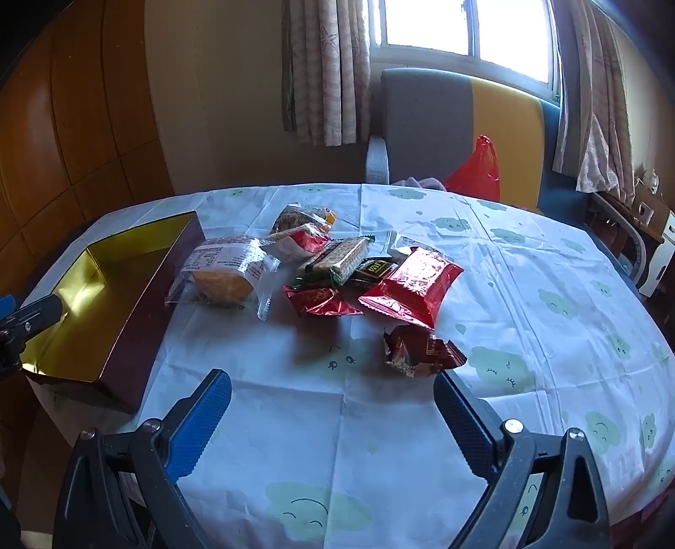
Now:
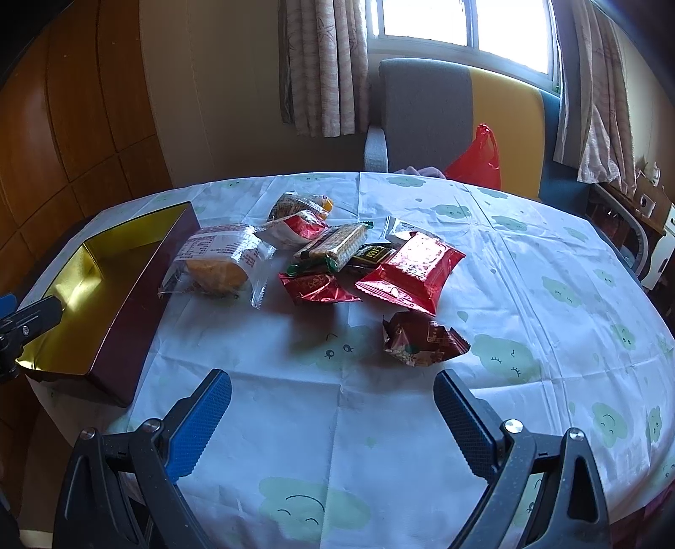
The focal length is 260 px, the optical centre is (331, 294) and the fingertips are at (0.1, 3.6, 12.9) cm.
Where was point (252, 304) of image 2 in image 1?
[258, 315]
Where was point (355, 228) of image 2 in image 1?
[358, 242]
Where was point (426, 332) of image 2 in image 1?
[425, 345]
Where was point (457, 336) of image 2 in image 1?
[454, 349]
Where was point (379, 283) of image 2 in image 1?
[381, 298]
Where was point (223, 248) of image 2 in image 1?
[230, 260]
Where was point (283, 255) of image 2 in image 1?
[287, 268]
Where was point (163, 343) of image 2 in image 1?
[170, 352]
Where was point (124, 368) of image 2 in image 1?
[131, 375]
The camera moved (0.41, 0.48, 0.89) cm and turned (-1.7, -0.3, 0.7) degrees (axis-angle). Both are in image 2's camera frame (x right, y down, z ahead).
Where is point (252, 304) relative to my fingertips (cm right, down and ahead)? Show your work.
Same point in image 1: (258, 315)
Lens distortion: small
With the camera's turn undone = (258, 315) rotated by (1.7, 0.3, -0.7) degrees = (260, 308)
Parallax in x = 260 − 252 = 8 px, too small to triangulate
Depth ≈ 23.0 cm
Right of the camera ≈ -7.2 cm
Down from the camera ≈ 0.9 cm
From the fingertips = (right, down, depth) − fingertips = (-7.2, 0.9, 23.0) − (0.1, 3.6, 12.9) = (-7.3, -2.7, 10.1) cm
If I closed now, would that point be between the fingertips? no
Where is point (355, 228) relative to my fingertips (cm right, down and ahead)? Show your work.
Same point in image 1: (358, 242)
Lens distortion: small
With the camera's turn undone = (358, 242) rotated by (1.7, 0.3, -0.7) degrees = (359, 234)
Parallax in y = 234 − 228 = 6 px, too small to triangulate
Depth ≈ 27.8 cm
Right of the camera ≈ 2.6 cm
Down from the camera ≈ -7.3 cm
From the fingertips = (right, down, depth) − fingertips = (2.6, -7.3, 27.8) − (0.1, 3.6, 12.9) = (2.5, -10.9, 14.9) cm
If I closed now, would that point be between the fingertips? no
